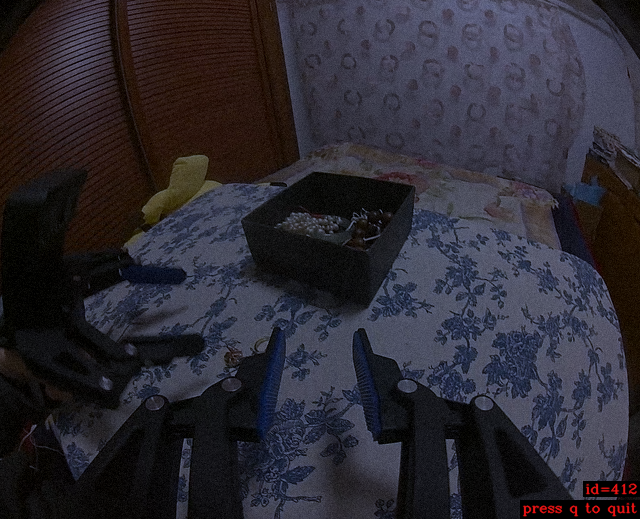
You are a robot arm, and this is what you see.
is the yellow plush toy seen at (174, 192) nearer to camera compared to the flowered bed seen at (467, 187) Yes
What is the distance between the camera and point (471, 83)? 126.7 cm
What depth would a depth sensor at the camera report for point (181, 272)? 20.8 cm
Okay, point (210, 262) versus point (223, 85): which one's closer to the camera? Point (210, 262)
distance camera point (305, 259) 21.2 cm
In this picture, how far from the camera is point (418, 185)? 102.7 cm
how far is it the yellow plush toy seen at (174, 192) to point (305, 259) 56.4 cm
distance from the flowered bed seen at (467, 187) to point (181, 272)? 114.6 cm
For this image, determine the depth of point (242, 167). 113.2 cm
